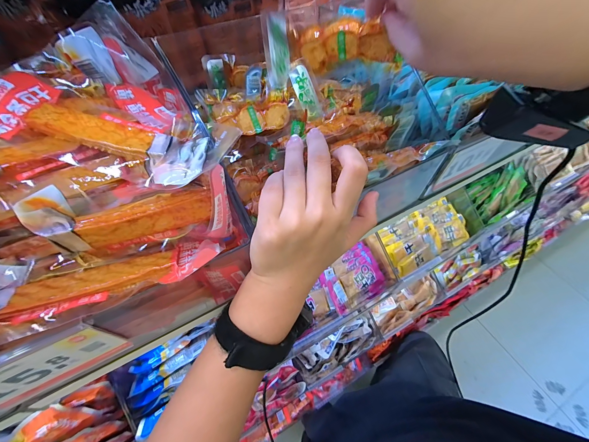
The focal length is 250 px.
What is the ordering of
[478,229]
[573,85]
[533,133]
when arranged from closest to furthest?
[573,85] → [533,133] → [478,229]

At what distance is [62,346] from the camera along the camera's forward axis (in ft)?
0.542

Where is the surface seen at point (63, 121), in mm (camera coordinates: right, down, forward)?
(-161, -69, 175)

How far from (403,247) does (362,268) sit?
0.086 metres

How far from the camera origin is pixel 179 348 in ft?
1.155

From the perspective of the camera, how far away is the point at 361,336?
0.613 m

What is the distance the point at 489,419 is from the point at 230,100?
16.72 inches

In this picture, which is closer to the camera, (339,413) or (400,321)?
(339,413)

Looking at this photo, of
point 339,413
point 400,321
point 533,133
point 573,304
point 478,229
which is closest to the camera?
point 533,133

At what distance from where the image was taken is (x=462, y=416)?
0.258 m

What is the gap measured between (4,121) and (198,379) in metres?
0.236

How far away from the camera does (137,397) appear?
1.071 feet

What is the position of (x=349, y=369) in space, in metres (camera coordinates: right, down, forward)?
(0.172, 0.463, 0.781)

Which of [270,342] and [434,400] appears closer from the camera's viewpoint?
[270,342]

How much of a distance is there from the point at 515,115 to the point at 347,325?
22.10 inches

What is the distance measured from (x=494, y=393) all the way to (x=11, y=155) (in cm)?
173.6

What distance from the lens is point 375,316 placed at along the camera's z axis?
0.639m

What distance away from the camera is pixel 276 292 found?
19.5 cm

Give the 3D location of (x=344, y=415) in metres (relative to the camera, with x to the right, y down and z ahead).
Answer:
(0.082, 0.317, 0.409)

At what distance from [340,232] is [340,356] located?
53.7 cm

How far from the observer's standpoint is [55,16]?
0.310 metres

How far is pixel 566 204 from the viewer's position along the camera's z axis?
819 millimetres

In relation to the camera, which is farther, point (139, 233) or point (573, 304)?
point (573, 304)
